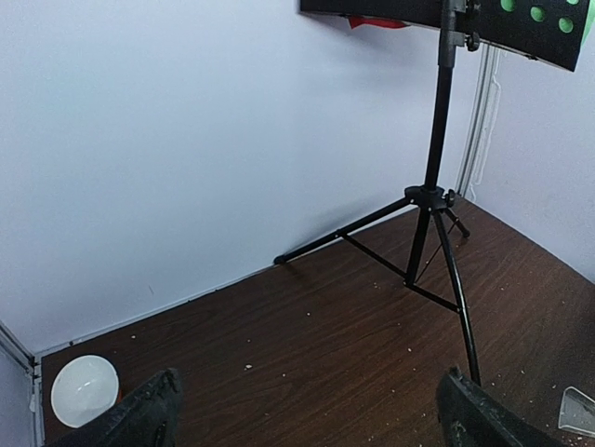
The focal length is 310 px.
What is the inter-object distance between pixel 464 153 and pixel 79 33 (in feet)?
3.058

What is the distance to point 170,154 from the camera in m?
0.412

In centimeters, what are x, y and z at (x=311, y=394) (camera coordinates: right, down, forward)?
(0.8, 22.6, 40.1)

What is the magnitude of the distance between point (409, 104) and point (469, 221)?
346mm

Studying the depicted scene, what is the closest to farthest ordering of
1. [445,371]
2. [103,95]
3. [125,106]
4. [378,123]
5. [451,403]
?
1. [451,403]
2. [103,95]
3. [125,106]
4. [445,371]
5. [378,123]

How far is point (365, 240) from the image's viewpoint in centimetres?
68.3

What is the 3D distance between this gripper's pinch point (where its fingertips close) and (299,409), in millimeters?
345

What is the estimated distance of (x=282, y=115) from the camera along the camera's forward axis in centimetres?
47.6

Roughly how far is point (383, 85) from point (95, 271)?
2.014 feet

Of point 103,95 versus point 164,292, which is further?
point 164,292

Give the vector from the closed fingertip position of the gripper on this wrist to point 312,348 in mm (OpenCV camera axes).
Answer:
(9, 127, 371)

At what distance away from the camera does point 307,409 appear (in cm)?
38.2

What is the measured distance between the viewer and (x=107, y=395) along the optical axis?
34.9cm

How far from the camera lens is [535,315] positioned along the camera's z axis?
487 millimetres

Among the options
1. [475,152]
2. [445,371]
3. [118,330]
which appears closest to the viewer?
[445,371]

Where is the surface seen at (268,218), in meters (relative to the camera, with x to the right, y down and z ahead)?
(-0.069, -0.027, 0.566)

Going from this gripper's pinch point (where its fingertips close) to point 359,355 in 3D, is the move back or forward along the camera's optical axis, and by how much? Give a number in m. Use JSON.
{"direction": "forward", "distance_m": 0.359}

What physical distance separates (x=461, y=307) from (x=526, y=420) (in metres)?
0.219

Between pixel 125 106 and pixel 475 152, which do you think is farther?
pixel 475 152

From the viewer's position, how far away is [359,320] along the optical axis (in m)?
0.506

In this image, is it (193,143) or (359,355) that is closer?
(193,143)

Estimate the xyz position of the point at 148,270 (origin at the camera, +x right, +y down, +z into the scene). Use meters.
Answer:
(-0.268, 0.063, 0.482)

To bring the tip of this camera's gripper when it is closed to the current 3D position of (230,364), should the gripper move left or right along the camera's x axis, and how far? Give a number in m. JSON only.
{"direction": "left", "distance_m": 0.116}

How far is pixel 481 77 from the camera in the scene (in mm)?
686

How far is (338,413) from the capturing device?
0.376 meters

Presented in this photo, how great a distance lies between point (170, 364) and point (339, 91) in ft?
1.745

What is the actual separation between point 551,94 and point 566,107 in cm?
5.0
